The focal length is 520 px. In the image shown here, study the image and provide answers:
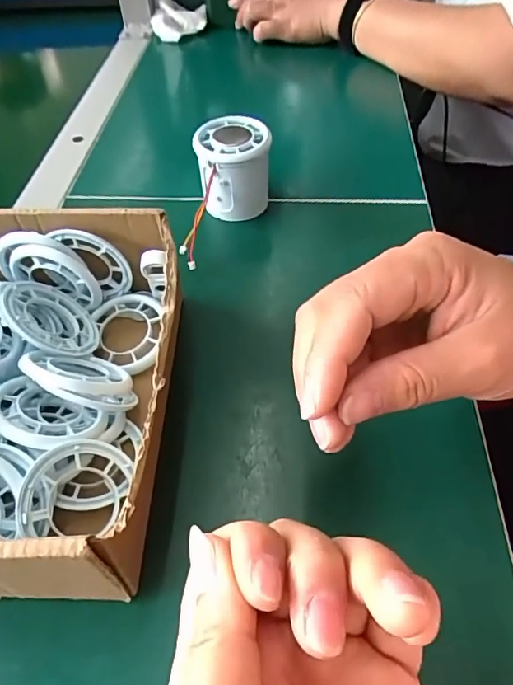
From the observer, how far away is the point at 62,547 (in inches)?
6.93

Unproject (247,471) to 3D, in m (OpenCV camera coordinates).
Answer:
(-0.005, 0.067, 0.272)

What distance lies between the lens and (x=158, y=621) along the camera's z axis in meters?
0.227

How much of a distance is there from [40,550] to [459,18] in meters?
0.585

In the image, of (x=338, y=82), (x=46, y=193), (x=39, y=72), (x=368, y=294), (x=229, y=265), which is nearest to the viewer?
(x=368, y=294)

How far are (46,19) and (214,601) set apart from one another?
2.891ft

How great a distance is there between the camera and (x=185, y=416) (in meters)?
0.291

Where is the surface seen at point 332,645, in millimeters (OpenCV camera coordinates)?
(20, 81, 141)

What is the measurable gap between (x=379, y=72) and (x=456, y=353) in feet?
1.784

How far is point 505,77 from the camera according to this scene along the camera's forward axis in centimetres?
53.7

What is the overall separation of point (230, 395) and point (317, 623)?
0.581ft

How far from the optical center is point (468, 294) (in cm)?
20.0

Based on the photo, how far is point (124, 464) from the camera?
0.833 feet

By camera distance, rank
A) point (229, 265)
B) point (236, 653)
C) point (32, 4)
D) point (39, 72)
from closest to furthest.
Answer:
1. point (236, 653)
2. point (229, 265)
3. point (32, 4)
4. point (39, 72)

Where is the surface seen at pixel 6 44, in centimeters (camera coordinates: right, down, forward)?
(-41.8, -49.7, 86.0)

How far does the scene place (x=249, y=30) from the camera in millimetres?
639

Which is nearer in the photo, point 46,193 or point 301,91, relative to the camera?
point 46,193

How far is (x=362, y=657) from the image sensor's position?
159 mm

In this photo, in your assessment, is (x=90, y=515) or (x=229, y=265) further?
(x=229, y=265)

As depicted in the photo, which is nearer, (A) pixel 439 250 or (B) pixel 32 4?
(A) pixel 439 250

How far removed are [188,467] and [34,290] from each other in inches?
5.50

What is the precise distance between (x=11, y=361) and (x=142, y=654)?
15.7 cm

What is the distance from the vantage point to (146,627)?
0.225 meters
